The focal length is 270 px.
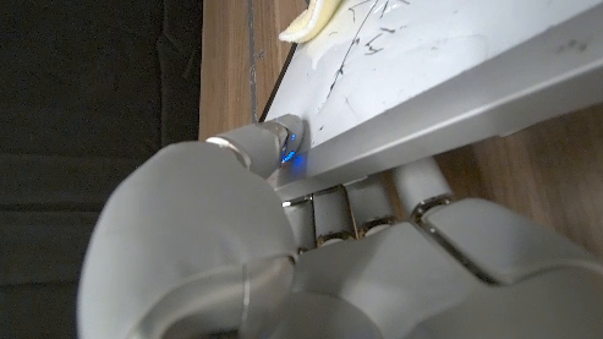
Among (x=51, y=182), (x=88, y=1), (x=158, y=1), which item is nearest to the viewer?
(x=51, y=182)

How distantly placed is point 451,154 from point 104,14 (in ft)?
2.46

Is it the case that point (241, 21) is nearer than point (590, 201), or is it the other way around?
point (590, 201)

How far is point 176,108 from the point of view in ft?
2.11

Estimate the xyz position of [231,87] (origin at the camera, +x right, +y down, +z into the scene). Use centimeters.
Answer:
(-13.8, -14.8, 52.8)

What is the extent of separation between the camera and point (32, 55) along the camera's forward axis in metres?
0.49

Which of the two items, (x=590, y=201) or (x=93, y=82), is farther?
(x=93, y=82)

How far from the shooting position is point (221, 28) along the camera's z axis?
608 mm

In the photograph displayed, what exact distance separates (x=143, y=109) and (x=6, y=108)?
0.703 ft

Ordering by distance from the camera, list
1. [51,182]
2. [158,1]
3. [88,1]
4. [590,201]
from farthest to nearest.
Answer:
[158,1] → [88,1] → [51,182] → [590,201]

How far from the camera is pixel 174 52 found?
26.77 inches

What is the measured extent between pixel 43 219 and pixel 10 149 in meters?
0.12

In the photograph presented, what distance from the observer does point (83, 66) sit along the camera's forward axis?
54.0 centimetres

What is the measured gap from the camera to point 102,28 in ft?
1.92

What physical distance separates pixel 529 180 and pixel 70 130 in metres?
0.66

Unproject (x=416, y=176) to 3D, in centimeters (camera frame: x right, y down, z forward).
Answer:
(3.9, 0.2, 9.4)

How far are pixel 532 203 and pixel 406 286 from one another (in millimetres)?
146

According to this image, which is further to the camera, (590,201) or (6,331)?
(6,331)

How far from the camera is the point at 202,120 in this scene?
2.116 feet

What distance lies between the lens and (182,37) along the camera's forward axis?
0.71 m

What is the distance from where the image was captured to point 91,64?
55.0cm

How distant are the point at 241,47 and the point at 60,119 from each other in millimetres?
361

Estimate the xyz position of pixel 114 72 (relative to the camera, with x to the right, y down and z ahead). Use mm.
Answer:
(-408, -193, 575)
